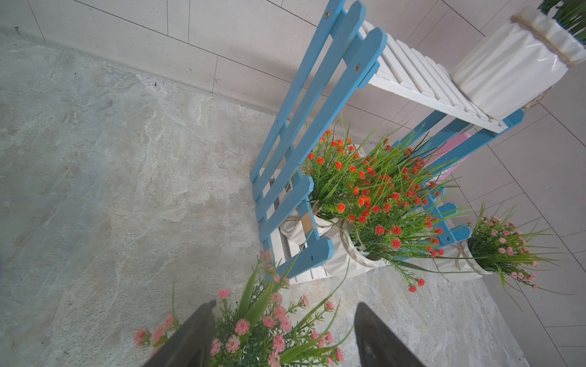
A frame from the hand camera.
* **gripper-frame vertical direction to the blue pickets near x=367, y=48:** up
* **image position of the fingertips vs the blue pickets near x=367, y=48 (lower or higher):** lower
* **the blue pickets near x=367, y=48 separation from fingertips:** 175 mm
